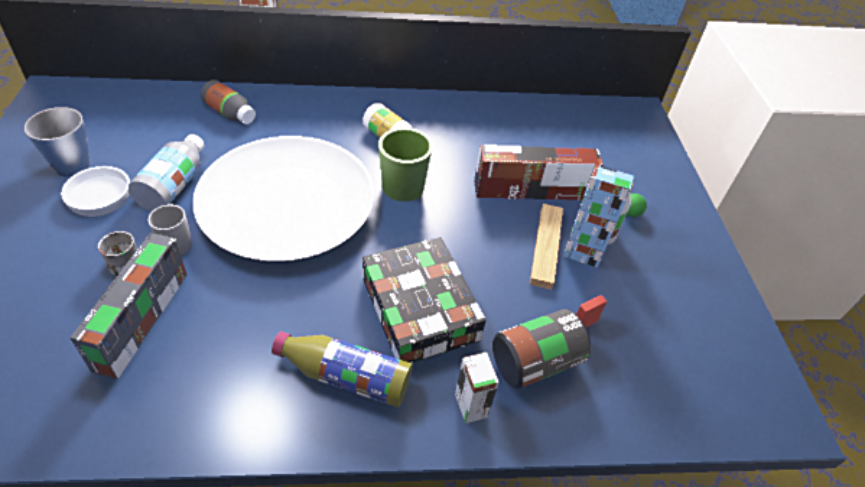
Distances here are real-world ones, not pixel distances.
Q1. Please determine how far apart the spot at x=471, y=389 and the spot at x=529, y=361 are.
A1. Roughly 89 mm

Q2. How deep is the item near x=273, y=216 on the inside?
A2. Roughly 30 mm

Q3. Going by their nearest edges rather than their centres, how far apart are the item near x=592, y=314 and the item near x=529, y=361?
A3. Roughly 24 mm

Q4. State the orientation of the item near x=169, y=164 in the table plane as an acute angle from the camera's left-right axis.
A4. Roughly 74°

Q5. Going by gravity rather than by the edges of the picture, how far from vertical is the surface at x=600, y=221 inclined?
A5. Roughly 0°

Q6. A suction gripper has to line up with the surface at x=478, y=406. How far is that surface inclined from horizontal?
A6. Roughly 90°

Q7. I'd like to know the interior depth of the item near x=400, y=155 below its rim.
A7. Roughly 86 mm

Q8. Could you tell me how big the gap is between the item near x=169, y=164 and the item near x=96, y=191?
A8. Roughly 13 mm

